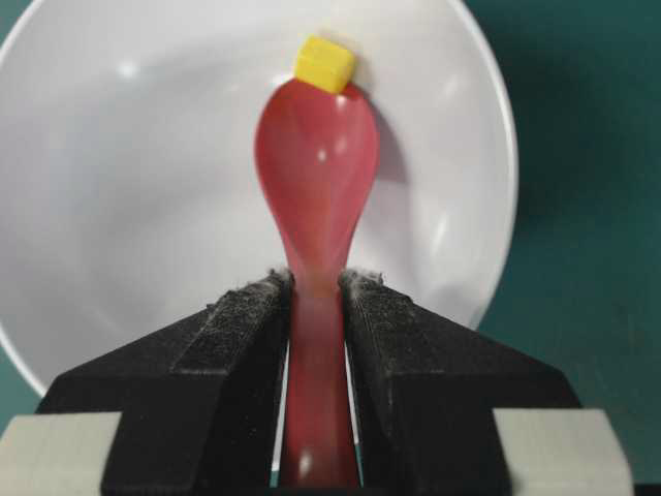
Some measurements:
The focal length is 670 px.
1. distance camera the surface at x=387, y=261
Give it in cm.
The surface at x=387, y=261 is at a depth of 21.1 centimetres.
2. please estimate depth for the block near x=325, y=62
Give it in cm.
In this image, the depth of the block near x=325, y=62 is roughly 20.0 centimetres.
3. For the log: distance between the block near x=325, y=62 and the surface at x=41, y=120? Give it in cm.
The direct distance between the block near x=325, y=62 and the surface at x=41, y=120 works out to 8.9 centimetres.
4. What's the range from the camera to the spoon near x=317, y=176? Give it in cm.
The distance between the lens and the spoon near x=317, y=176 is 17.6 centimetres.
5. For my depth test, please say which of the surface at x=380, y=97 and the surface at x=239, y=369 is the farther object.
In terms of distance to the camera, between the surface at x=380, y=97 and the surface at x=239, y=369 the larger belongs to the surface at x=380, y=97.
